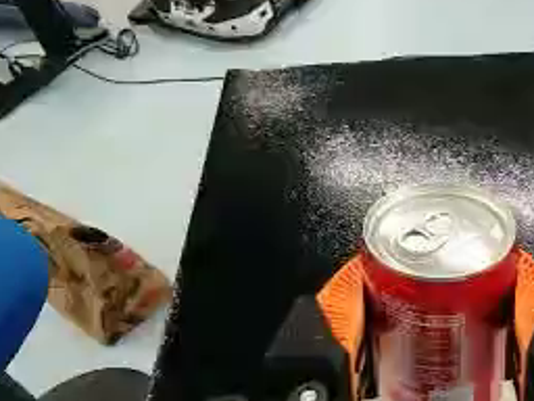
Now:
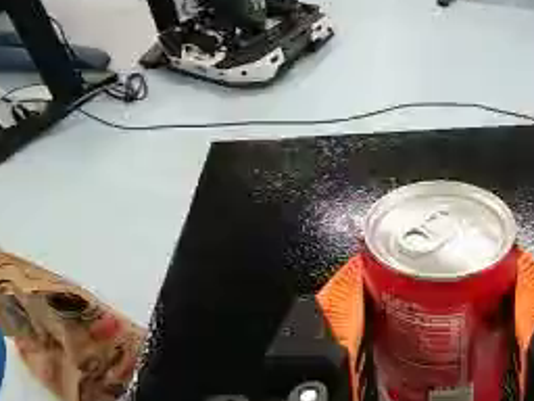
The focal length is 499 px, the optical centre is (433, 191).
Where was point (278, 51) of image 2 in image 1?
[266, 5]
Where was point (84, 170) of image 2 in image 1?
[84, 123]
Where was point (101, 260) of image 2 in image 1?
[108, 206]
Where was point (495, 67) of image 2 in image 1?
[480, 19]
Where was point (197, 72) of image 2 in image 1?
[186, 26]
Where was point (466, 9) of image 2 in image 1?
out of view
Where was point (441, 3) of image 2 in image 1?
out of view
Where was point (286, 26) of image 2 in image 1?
out of view
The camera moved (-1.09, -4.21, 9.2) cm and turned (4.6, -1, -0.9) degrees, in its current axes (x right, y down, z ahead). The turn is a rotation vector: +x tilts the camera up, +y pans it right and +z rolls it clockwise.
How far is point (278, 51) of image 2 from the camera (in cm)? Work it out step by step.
Same point in image 1: (266, 5)
Lens distortion: small
Without the rotation = (266, 5) rotated by (-4.6, 1, 0.9) degrees = (282, 48)
Parallax in x = 282 - 278 = 4 px, too small to triangulate
Estimated depth: about 198.9 cm
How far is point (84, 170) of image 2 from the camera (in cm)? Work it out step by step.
Same point in image 1: (84, 123)
Lens distortion: small
Without the rotation = (84, 123) rotated by (-4.6, 1, 0.9) degrees = (100, 159)
Parallax in x = 100 - 84 = 16 px
Pixels from centre = 100 - 433 = -333 px
Depth = (focal length * move right - pixels from centre * move ahead) / parallax = (499 * (-1.09) - (-333) * 9.2) / 16 = (-543.91 - (-3063.6)) / 16 = 2519.69 / 16 = 157.5 cm
